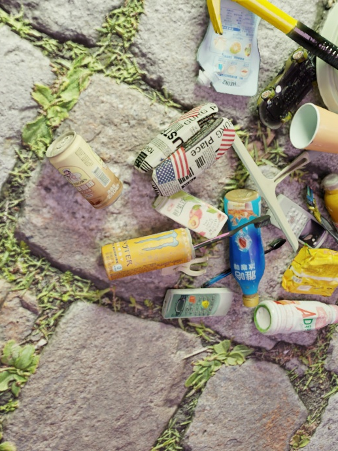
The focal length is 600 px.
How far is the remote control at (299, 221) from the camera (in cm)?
115.1
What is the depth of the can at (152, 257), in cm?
97.9
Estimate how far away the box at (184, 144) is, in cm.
94.9
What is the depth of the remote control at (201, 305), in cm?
110.6
